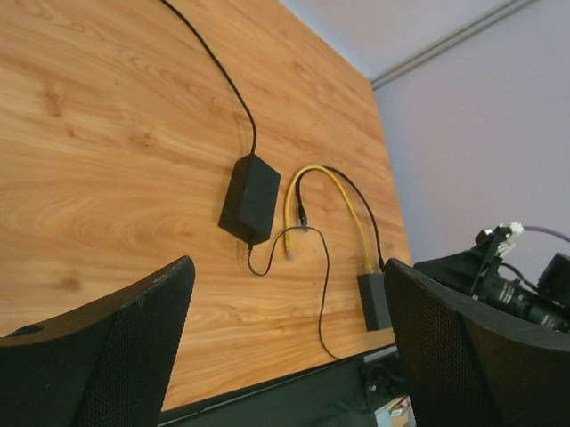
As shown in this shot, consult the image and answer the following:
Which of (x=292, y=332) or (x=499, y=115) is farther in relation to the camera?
(x=499, y=115)

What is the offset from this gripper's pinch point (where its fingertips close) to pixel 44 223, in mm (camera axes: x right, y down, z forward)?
(-201, -14, 134)

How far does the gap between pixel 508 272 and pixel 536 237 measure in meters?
0.102

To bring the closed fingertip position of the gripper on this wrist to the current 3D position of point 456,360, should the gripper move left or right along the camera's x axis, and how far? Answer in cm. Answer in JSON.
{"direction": "right", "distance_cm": 4.2}

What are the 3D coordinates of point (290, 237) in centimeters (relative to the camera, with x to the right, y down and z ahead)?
(0.0, 3.2, 52.3)

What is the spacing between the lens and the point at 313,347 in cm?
49.2

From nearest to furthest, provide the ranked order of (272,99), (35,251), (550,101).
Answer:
(35,251)
(272,99)
(550,101)

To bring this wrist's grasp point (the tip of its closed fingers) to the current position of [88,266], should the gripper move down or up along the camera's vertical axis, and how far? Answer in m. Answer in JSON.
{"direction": "down", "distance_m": 0.023}

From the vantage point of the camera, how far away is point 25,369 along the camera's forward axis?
0.179 feet

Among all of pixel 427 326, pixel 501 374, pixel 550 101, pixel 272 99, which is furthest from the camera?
pixel 550 101

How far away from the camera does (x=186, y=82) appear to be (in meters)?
0.449

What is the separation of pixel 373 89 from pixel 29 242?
38.59 inches

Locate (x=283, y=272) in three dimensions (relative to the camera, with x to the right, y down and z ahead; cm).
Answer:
(-1.0, 8.0, 48.9)

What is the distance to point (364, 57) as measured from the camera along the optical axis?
93.8 centimetres

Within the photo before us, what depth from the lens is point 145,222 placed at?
352mm

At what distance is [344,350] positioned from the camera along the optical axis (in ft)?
1.794

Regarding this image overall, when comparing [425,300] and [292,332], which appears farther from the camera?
[292,332]

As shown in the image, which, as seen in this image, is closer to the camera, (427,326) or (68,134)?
(427,326)

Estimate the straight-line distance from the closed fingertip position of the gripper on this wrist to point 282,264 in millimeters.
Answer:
348

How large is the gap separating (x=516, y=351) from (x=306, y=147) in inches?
23.19

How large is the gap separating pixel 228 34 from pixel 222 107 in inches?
5.77

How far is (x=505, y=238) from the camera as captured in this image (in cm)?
53.5

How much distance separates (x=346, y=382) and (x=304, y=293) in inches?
6.09

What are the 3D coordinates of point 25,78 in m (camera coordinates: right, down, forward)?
(-0.233, -0.121, 0.301)

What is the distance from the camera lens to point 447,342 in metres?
0.089

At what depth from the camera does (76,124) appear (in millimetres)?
324

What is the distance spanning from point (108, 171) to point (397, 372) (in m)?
0.538
